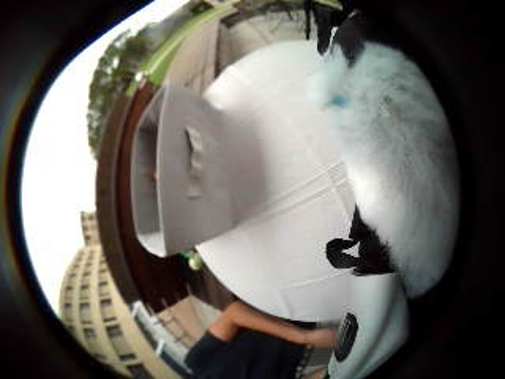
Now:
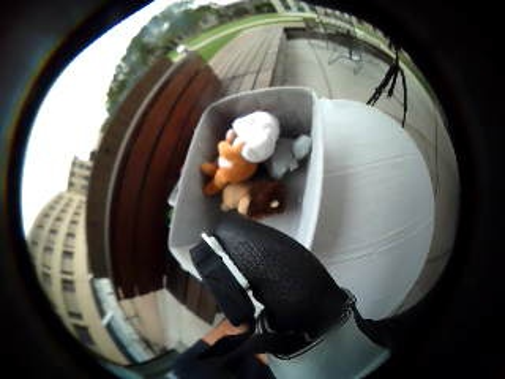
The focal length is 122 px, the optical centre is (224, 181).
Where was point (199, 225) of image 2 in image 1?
[152, 215]
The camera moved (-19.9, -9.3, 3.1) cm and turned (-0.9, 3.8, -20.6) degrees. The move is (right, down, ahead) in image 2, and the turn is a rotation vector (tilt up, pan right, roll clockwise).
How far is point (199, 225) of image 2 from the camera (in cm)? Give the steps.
Match in image 1: (152, 215)
Lens distortion: too large to triangulate
Depth ≈ 27.9 cm
